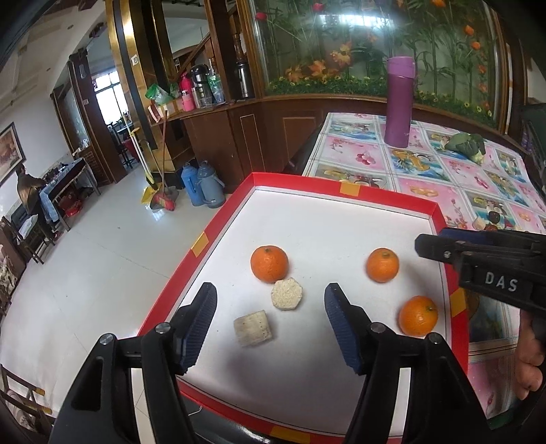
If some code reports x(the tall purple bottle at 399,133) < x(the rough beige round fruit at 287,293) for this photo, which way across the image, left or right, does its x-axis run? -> left
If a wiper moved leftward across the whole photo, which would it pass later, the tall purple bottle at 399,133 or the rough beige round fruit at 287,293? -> the rough beige round fruit
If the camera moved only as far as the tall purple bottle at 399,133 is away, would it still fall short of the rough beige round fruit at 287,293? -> no
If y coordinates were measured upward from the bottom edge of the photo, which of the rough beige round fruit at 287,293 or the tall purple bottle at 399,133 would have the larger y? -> the tall purple bottle
